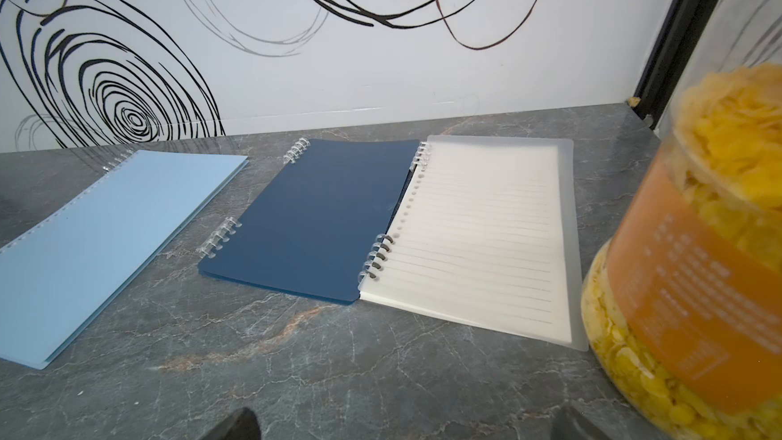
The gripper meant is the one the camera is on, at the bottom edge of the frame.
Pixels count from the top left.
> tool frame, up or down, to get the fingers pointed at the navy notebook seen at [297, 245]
You'd move down.
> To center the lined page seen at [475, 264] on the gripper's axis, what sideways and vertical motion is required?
The gripper should go 2.0in right and 0.9in down.
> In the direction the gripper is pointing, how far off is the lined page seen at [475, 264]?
5.5in ahead.
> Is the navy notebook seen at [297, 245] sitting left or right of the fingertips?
Left for the navy notebook seen at [297, 245].
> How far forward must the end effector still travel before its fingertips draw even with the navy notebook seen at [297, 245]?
Estimated 7.0in.
